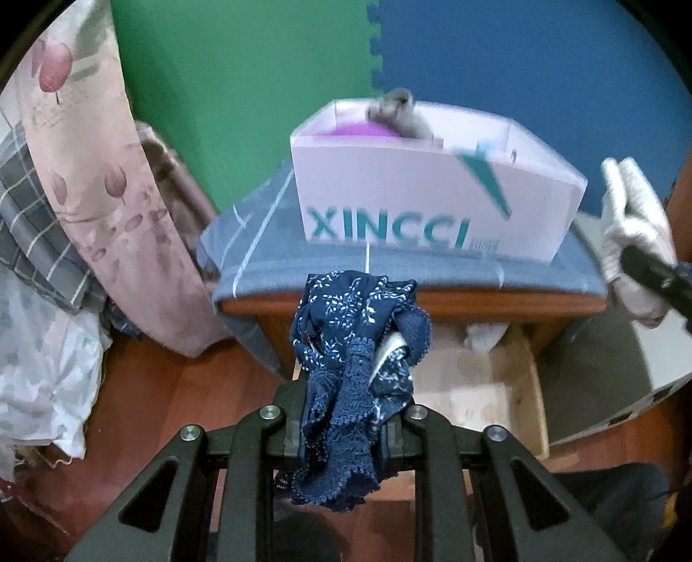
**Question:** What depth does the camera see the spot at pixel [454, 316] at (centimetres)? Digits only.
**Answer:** 24.4

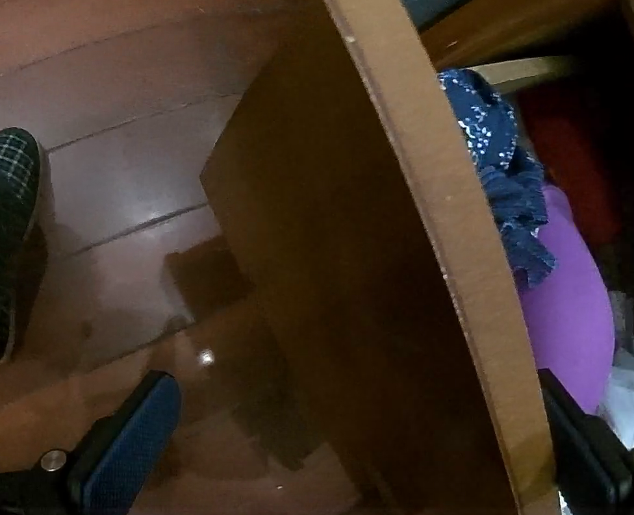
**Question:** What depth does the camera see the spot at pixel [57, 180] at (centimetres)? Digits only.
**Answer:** 35.9

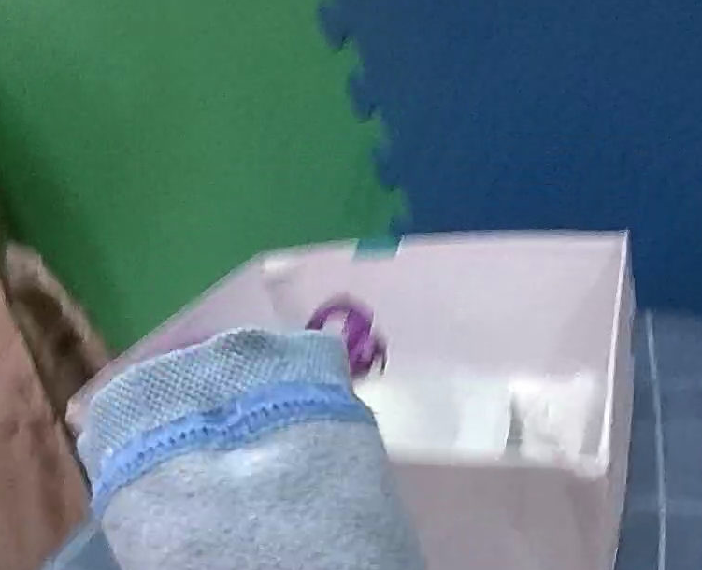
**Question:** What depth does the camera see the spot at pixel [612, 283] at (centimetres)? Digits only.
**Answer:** 36.2

